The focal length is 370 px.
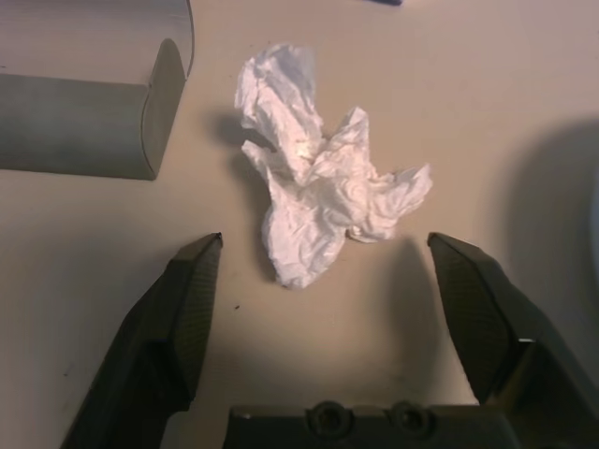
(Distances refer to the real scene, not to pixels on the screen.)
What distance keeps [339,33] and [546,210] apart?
13.7 centimetres

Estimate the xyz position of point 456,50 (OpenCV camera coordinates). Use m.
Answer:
(0.089, -0.096, 0.201)

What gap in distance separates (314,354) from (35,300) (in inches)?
3.59

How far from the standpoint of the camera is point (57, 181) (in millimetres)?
141

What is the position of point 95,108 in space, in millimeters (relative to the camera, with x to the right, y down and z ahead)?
(-69, -40, 126)

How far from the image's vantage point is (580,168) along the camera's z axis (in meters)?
0.162

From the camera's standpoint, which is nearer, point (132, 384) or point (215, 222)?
point (132, 384)

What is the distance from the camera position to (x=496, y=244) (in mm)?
139

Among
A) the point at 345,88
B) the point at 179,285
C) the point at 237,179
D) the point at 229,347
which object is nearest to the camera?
the point at 179,285

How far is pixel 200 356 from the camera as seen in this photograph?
0.314ft

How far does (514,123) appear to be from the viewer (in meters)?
0.174

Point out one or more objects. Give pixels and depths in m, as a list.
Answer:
- crumpled white tissue (318, 193): 0.123 m

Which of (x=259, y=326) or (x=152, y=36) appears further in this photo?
(x=152, y=36)

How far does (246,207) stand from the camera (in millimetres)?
140

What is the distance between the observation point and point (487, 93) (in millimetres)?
185

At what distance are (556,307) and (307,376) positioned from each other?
91mm

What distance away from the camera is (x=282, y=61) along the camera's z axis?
0.397 feet

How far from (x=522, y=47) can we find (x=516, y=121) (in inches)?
2.54
